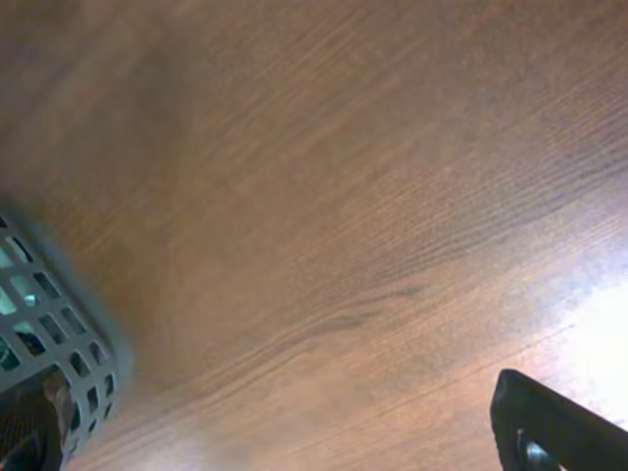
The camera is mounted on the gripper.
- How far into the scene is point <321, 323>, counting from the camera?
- 34 cm
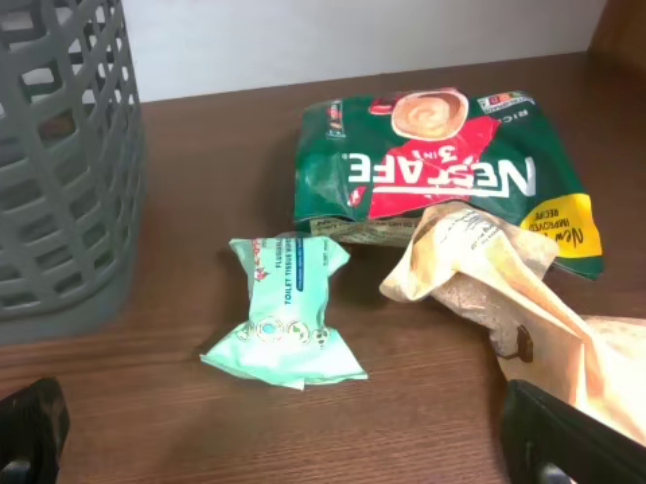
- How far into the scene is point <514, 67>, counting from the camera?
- 63 cm
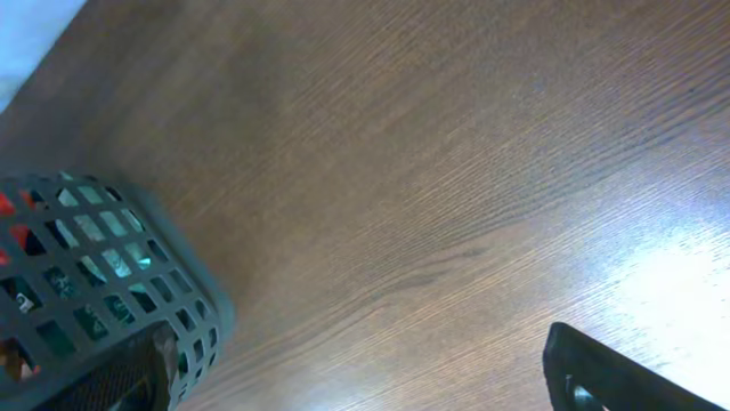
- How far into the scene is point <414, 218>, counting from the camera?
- 33 cm
